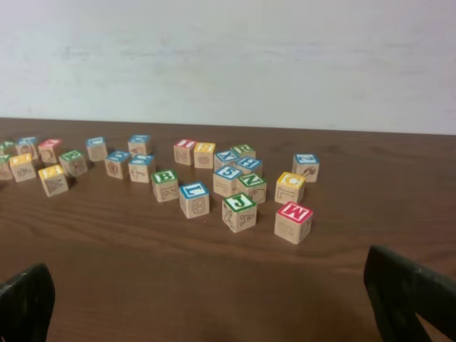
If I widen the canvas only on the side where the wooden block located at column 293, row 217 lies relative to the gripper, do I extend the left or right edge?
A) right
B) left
A)
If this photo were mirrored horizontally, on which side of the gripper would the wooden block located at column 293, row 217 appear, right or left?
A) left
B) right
A)
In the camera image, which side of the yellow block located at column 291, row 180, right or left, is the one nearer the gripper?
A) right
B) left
B)
